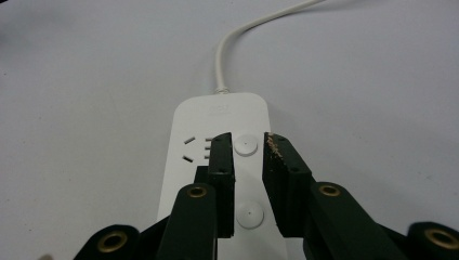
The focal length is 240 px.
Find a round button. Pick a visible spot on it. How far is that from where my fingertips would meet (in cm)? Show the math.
Where the fingertips would meet: at (247, 143), depth ≈ 11.2 cm
Round button: at (246, 143), depth ≈ 14.2 cm
Ahead = object depth − fingertip depth = 14.2 − 11.2 = 3.0 cm
Right of the fingertips ≈ 0.1 cm
Down from the fingertips ≈ 0.2 cm
Total distance = √(ahead² + right² + down²) = √(3.0² + 0.1² + 0.2²) = 3.0 cm
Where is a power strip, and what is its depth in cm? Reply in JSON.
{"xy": [209, 116], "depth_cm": 15.9}
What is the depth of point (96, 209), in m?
0.16
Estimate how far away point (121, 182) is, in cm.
17.3
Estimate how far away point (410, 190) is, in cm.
14.6
